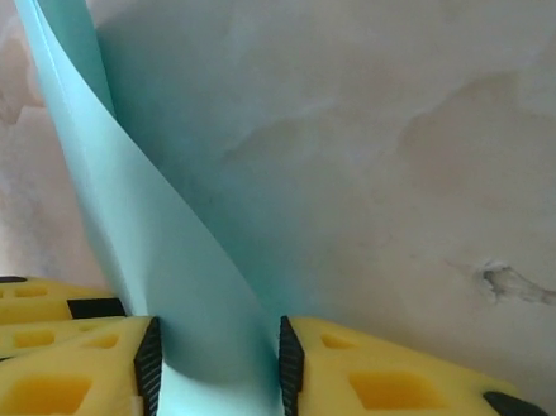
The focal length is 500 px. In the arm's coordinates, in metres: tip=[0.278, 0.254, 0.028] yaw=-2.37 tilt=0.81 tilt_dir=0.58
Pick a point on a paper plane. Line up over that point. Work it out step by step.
Paper plane: at (141, 210)
Going straight down, the gripper lands at: (250, 321)
Error right in the picture ≈ -0.023 m
Error up in the picture ≈ 0.019 m
Picture right, in the arm's axes = (cos(yaw), sin(yaw)) = (cos(-2.37), sin(-2.37)) = (-0.717, -0.697)
Picture up, in the arm's axes = (-sin(yaw), cos(yaw)) = (0.697, -0.717)
Move = error right * picture right + error up * picture up = -0.023 * (-0.717, -0.697) + 0.019 * (0.697, -0.717) = (0.030, 0.002) m
Goal = tip + move = (0.278, 0.254) + (0.030, 0.002) = (0.308, 0.256) m
Length of the move = sqrt(0.030^2 + 0.002^2) = 0.030 m
Lined up to begin with (within 0.02 m)? 0.030 >= 0.02, so no
